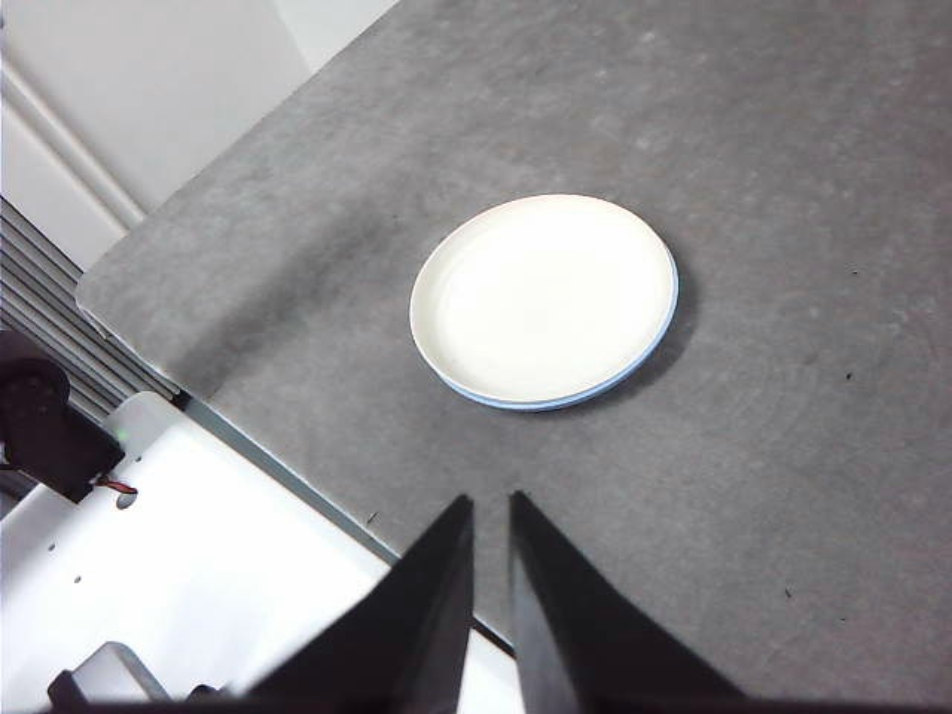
Looking through the camera, the white plate near (542,298) is about fifty-three centimetres away.
Width-wise, the white plate near (542,298) comes in at twenty centimetres.
